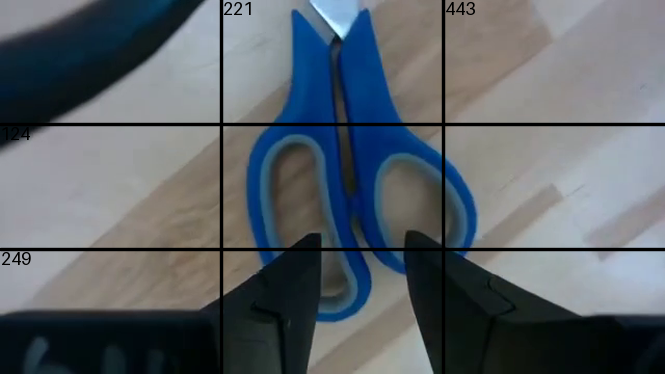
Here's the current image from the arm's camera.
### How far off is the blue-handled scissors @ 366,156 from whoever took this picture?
11.1 cm

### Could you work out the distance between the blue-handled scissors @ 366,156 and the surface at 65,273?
11.4 cm

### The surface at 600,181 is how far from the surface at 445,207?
6.3 cm

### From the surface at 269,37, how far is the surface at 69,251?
10.2 cm

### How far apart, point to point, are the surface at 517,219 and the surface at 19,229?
18.1 cm

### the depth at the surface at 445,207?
12.7 cm

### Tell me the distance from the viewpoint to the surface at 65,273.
11.9 cm

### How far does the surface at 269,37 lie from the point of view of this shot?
10.8 cm

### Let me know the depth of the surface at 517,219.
13.1 cm

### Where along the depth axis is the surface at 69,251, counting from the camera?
11.8 cm

